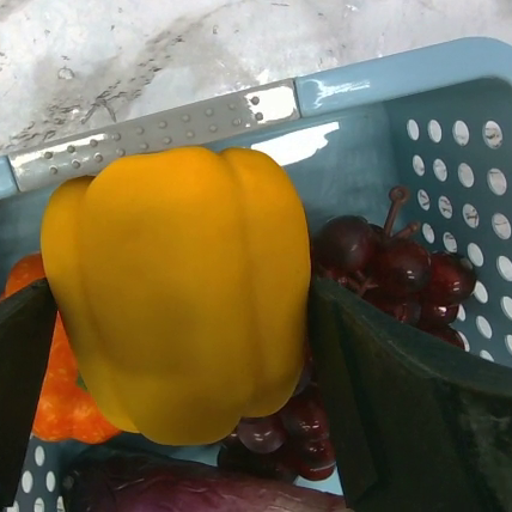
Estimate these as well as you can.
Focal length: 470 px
The estimated depth of the yellow pepper from the camera is 11 cm.
For the yellow pepper, the width is 7 cm.
Of the purple eggplant and the light-blue basket, the camera is farther from the purple eggplant.
